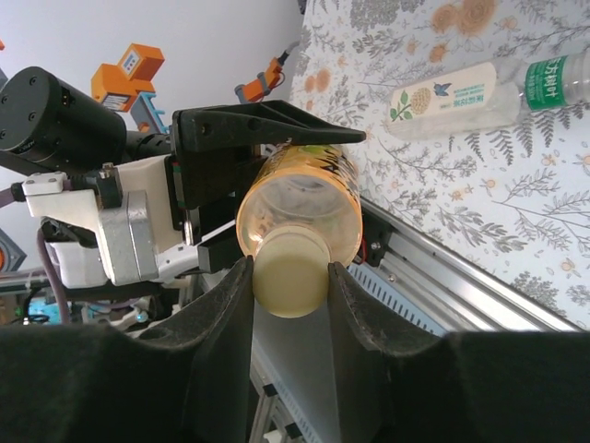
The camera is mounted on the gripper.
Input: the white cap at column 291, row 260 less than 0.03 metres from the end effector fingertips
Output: Yep
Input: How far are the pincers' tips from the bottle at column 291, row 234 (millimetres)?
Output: Around 17 millimetres
